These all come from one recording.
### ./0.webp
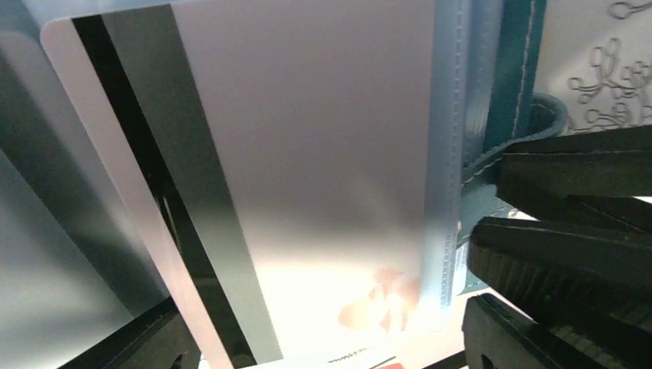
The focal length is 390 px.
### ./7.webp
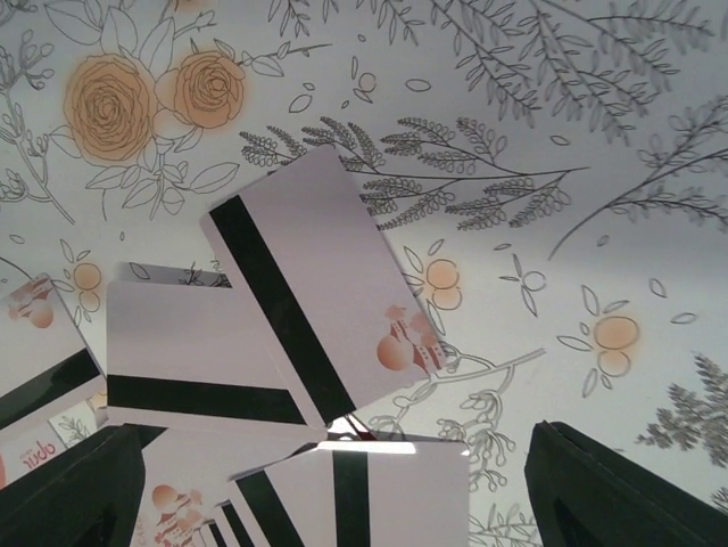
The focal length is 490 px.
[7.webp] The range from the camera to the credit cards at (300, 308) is 0.171 m.
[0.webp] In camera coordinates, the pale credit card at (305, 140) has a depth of 0.065 m.
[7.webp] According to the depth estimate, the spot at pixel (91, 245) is 0.185 m from the camera.
